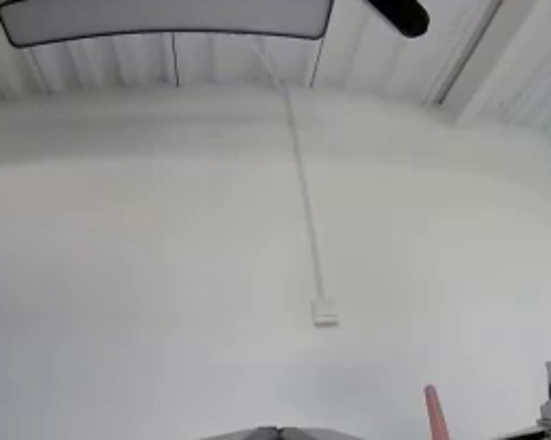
(1) Where along the depth axis is point (115, 330), counting from the camera? I need it in m.
Solution: Close to 0.96 m.
(2) What depth does the camera see point (471, 109) at? I need it in m.
Solution: Its depth is about 1.77 m.
(3) For my depth test, please say which of point (426, 168) and point (266, 264) is the farther object.
Solution: Point (426, 168) sits farther back.
(4) Point (507, 88) nearer to the lens than point (481, 198)?
Solution: No.
(5) Report the depth value at point (456, 177). I need it in m.
Solution: Around 1.57 m.
